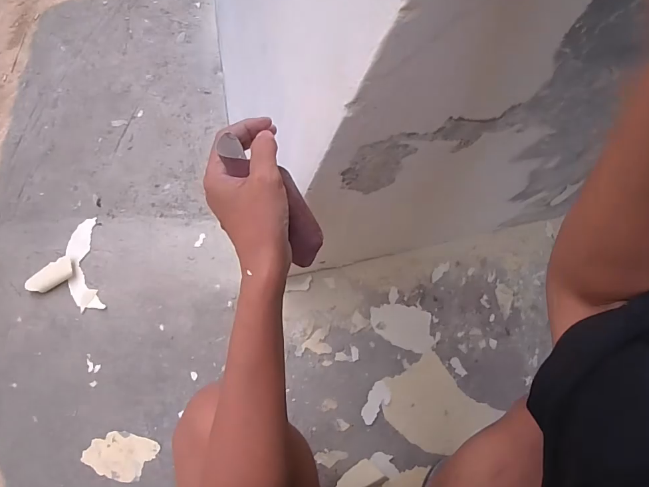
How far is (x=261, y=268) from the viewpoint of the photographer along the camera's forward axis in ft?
0.969

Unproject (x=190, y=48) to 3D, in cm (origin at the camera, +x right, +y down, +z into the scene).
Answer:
(-37.1, -52.2, 97.7)

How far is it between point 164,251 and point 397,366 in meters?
0.480

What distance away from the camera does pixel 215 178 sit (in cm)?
30.9

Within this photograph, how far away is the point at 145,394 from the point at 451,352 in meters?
0.567

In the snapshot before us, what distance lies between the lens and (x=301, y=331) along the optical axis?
717mm

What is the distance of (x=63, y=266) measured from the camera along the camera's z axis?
2.129ft

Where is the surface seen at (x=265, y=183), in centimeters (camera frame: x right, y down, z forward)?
(-4.2, -4.3, 29.0)

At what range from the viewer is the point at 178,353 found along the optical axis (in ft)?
2.130

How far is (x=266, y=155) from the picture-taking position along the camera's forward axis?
11.78 inches

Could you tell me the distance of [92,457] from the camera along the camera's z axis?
0.540 meters

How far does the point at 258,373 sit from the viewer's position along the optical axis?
0.978 feet

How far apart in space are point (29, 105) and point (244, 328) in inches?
38.34

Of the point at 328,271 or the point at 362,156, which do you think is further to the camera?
the point at 328,271

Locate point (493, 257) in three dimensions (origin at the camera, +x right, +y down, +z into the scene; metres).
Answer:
(0.370, 0.031, 0.848)

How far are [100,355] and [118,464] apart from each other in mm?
190

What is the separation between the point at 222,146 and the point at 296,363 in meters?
0.490

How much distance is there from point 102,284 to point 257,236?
522 millimetres

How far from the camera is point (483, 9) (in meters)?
0.234
